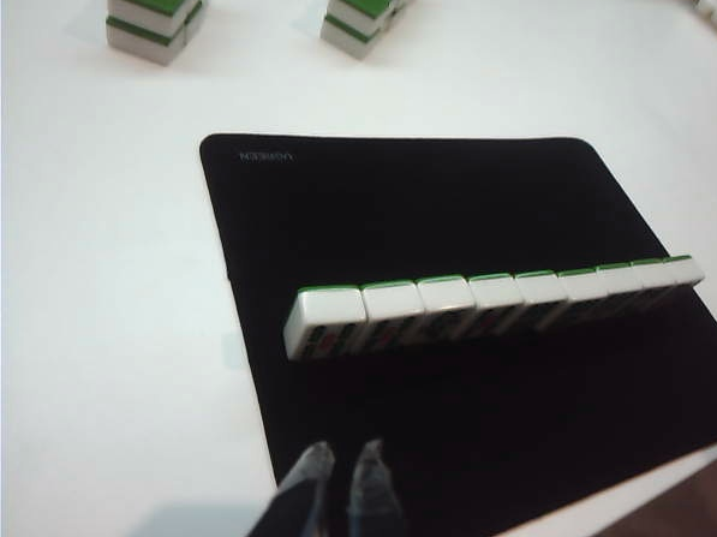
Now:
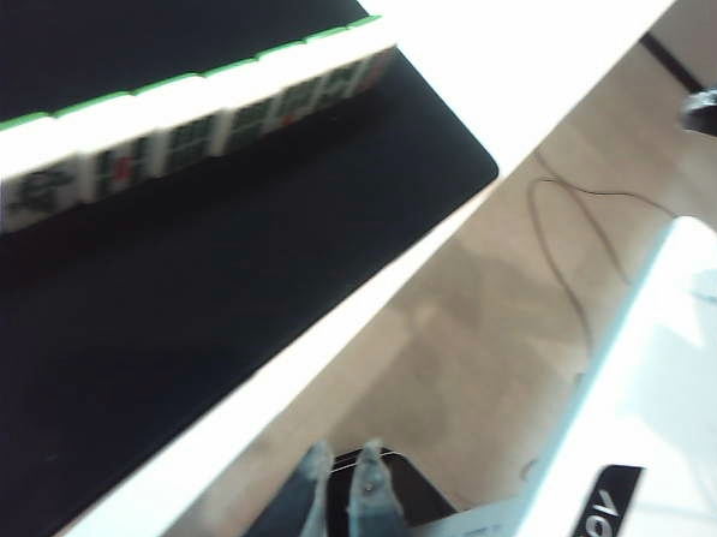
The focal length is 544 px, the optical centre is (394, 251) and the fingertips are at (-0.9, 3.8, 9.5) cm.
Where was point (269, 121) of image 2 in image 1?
[585, 315]
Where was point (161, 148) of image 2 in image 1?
[515, 315]
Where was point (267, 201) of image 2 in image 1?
[569, 376]
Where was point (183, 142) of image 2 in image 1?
[529, 315]
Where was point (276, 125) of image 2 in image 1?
[586, 319]
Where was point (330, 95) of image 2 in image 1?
[632, 307]
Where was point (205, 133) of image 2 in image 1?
[544, 313]
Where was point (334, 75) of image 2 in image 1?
[646, 293]
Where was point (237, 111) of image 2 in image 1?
[574, 302]
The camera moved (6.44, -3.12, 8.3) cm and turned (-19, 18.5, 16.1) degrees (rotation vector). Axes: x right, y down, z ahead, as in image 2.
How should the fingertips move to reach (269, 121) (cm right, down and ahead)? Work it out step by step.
Same point in image 1: (585, 315)
Lens distortion: small
Without the rotation = (585, 315) rotated by (19, -18.5, -16.1) degrees = (390, 105)
Disparity in x = 390 - 269 = 121 px
Pixels from centre = 390 - 394 = -4 px
Depth = (focal length * move right - pixels from centre * move ahead) / disparity = (544 * 6.44 - (-4) * 8.3) / 121 = (3503.36 - (-33.2)) / 121 = 3536.56 / 121 = 29.2 cm
Right of the camera = (x - centre x) * depth / focal length = (269 - 394) * 29.2 / 544 = -6.7 cm
Down from the camera = (y - centre y) * depth / focal length = (121 - 251) * 29.2 / 544 = -7.0 cm
From the fingertips = (right, down, depth) - fingertips = (-6.7, -7.0, 29.2) - (-0.9, 3.8, 9.5) = (-5.8, -10.8, 19.7) cm
Is that point where the fingertips would close? no
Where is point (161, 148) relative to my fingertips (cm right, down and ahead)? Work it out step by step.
Same point in image 1: (515, 315)
Lens distortion: small
Without the rotation = (515, 315) rotated by (19, -18.5, -16.1) degrees = (326, 122)
Disparity in x = 326 - 161 = 165 px
Pixels from centre = 326 - 394 = -68 px
Depth = (focal length * move right - pixels from centre * move ahead) / disparity = (544 * 6.44 - (-68) * 8.3) / 165 = (3503.36 - (-564.4)) / 165 = 4067.76 / 165 = 24.7 cm
Right of the camera = (x - centre x) * depth / focal length = (161 - 394) * 24.7 / 544 = -10.6 cm
Down from the camera = (y - centre y) * depth / focal length = (148 - 251) * 24.7 / 544 = -4.7 cm
From the fingertips = (right, down, depth) - fingertips = (-10.6, -4.7, 24.7) - (-0.9, 3.8, 9.5) = (-9.7, -8.5, 15.2) cm
Is that point where the fingertips would close? no
